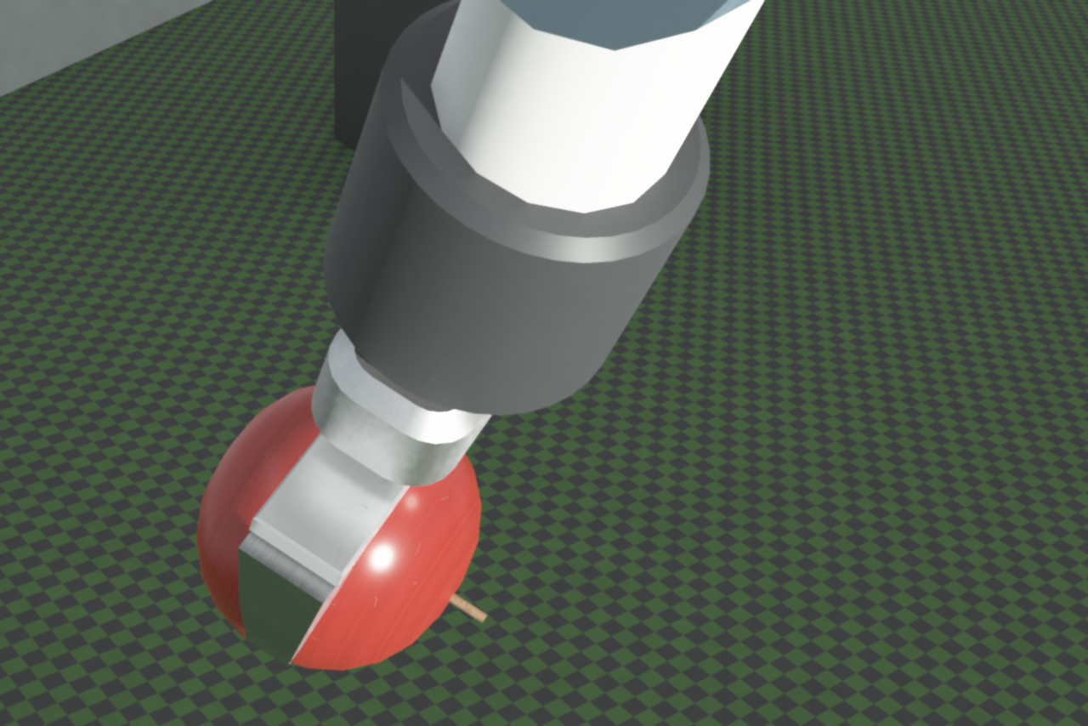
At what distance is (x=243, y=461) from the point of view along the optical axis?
406 millimetres

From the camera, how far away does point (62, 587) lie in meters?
2.137

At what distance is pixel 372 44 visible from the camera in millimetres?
3247

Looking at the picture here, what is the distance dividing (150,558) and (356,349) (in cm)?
195.5

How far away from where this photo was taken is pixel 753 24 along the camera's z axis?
4282mm

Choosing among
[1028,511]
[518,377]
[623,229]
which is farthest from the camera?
[1028,511]

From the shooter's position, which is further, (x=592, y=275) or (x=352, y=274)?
(x=352, y=274)

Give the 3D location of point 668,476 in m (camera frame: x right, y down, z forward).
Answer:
(0.182, 0.166, 2.442)

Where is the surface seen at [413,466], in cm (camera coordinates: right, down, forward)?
(-2.6, 2.1, 33.2)

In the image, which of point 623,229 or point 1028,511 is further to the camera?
point 1028,511

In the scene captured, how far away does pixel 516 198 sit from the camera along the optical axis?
281 millimetres

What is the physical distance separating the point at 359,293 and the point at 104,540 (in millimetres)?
2011

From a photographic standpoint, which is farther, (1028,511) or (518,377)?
(1028,511)

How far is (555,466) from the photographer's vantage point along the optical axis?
244.8 centimetres

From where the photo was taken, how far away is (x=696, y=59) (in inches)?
10.14

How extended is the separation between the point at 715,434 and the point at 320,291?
0.763m

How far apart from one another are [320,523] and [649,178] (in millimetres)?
101

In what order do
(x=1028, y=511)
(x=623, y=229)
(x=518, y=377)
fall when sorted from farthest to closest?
(x=1028, y=511), (x=518, y=377), (x=623, y=229)

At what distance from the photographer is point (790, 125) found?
12.088 feet

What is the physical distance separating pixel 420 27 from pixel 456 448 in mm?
84

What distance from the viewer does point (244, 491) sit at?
40.1 cm

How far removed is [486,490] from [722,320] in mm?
677

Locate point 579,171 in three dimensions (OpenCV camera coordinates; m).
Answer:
(0.006, -0.032, 0.275)
